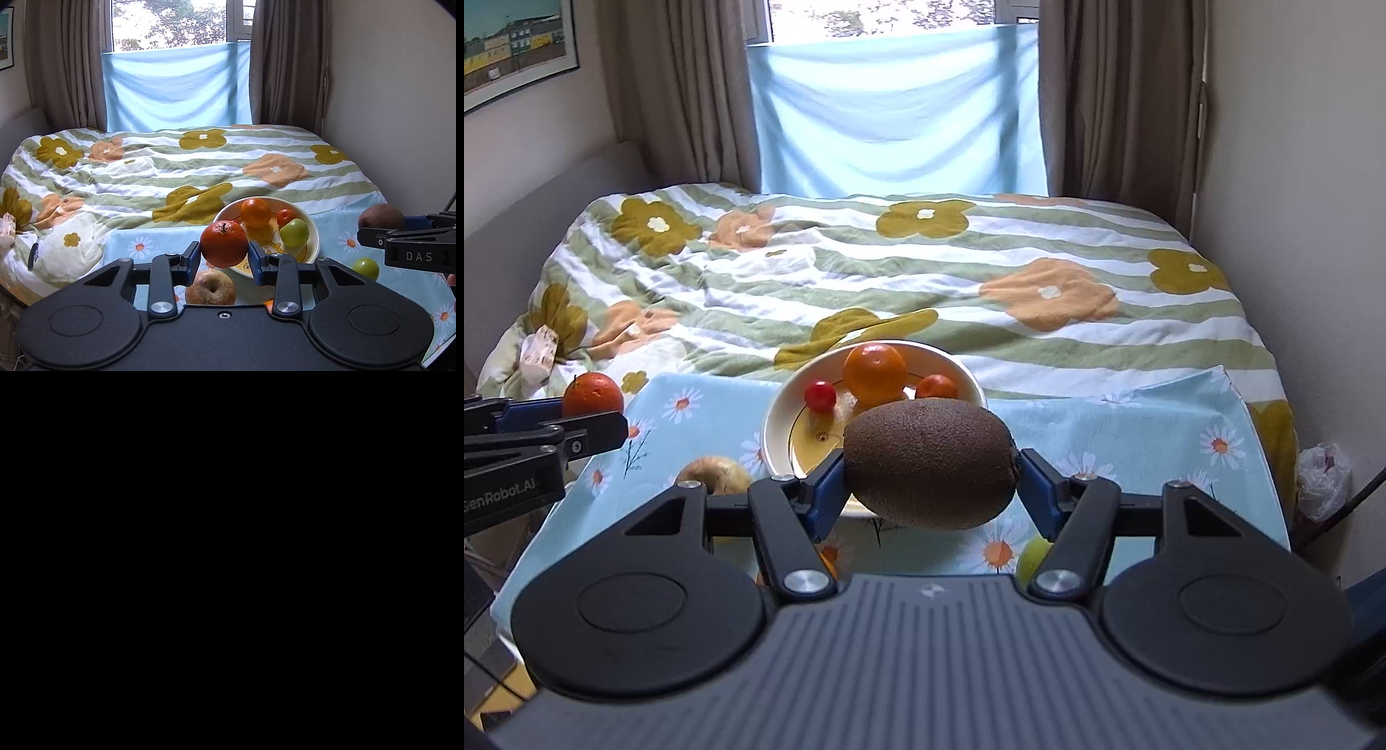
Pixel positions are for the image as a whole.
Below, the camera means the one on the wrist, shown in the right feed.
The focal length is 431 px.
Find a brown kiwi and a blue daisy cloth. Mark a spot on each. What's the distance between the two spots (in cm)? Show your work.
Brown kiwi: pixel (931, 464), depth: about 11.8 cm
Blue daisy cloth: pixel (1126, 427), depth: about 37.6 cm
Difference across the image: about 18.9 cm
Depth difference = 37.6 - 11.8 = 25.8 cm
Distance = sqrt(difference across the image^2 + depth difference^2) = sqrt(18.9^2 + 25.8^2) = 32.0 cm
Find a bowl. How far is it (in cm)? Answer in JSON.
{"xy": [779, 418], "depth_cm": 38.0}
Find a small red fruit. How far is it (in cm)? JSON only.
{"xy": [821, 395], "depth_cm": 39.3}
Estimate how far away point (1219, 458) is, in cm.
33.3
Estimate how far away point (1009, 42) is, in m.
1.18
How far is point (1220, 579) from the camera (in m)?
0.05
